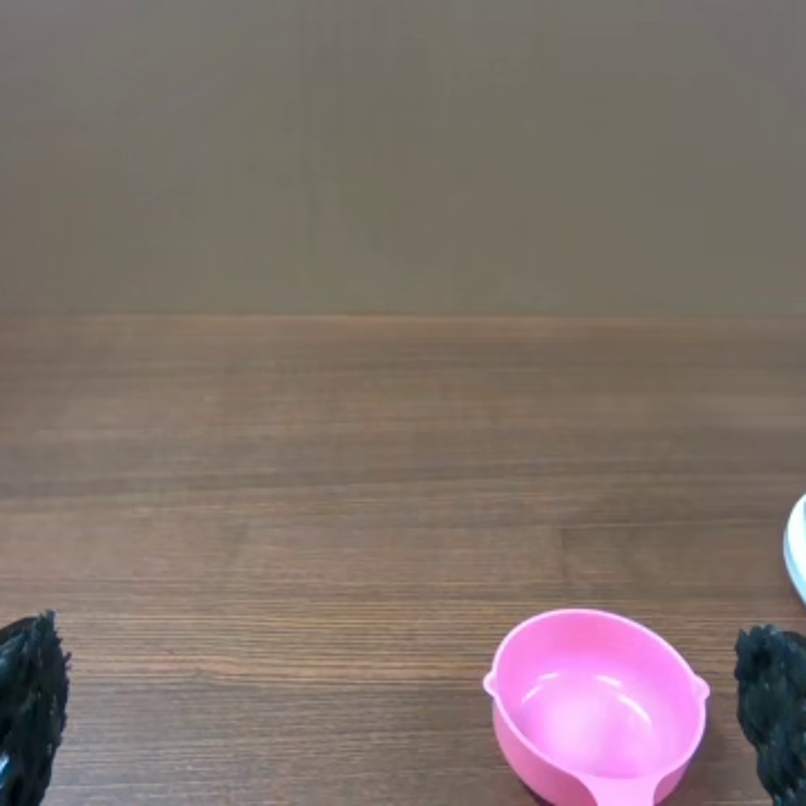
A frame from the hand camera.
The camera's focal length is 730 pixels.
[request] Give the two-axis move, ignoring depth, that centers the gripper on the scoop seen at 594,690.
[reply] right by 69 mm / down by 153 mm
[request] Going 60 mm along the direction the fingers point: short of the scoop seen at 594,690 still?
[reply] yes
